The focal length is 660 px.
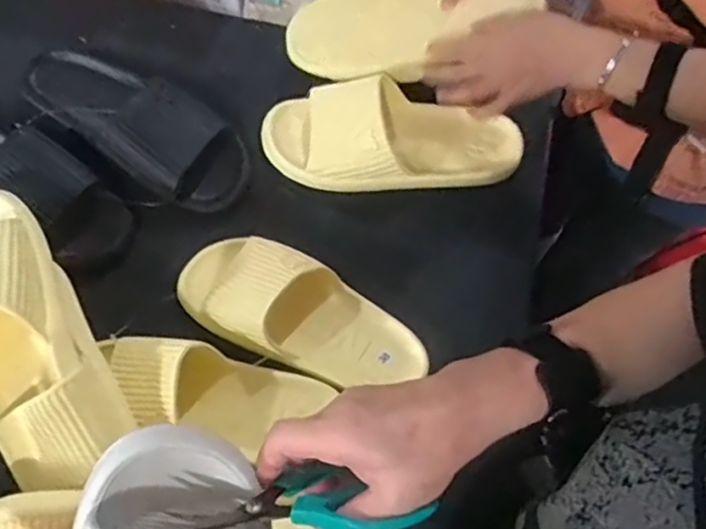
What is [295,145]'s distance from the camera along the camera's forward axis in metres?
0.686

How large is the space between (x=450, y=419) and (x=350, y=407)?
5.6 cm

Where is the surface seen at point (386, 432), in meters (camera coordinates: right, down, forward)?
(0.018, 0.092, 0.361)

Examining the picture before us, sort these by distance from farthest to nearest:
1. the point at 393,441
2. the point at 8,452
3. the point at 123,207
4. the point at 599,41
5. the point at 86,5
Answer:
the point at 86,5
the point at 123,207
the point at 599,41
the point at 8,452
the point at 393,441

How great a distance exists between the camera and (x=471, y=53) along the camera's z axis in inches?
24.89

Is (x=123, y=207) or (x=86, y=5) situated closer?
(x=123, y=207)

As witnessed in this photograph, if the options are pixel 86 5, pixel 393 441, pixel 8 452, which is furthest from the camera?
pixel 86 5

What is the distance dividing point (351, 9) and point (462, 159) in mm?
199

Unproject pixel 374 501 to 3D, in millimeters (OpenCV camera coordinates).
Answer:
(12, 130, 362)

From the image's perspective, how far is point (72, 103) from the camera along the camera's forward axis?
2.285 ft

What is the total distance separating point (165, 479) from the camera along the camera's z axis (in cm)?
36.7

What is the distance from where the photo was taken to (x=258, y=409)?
1.900 feet

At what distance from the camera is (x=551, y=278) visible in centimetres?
104.7

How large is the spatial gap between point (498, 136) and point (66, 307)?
44.7 centimetres

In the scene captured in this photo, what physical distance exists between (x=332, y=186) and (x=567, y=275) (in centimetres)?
49.8

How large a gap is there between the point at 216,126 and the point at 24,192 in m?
0.198

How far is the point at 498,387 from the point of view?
0.383 meters

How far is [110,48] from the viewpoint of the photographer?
77.4 centimetres

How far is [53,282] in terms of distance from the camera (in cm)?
55.7

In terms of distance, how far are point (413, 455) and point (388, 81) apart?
433mm

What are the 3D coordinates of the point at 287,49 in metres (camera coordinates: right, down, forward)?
(-0.073, -0.237, 0.727)

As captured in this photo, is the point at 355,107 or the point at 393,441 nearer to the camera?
the point at 393,441
